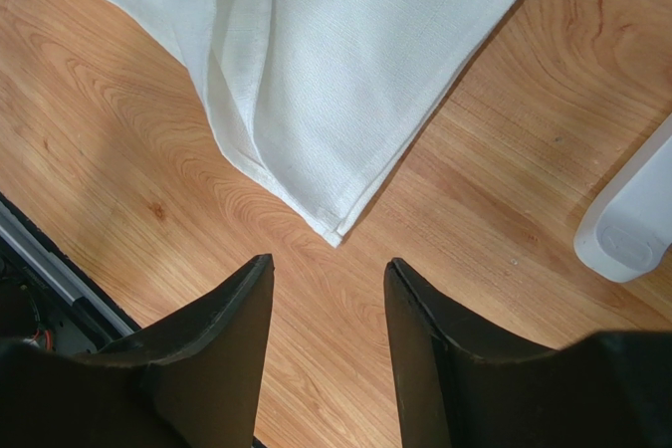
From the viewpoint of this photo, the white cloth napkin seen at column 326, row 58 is 235 millimeters away.
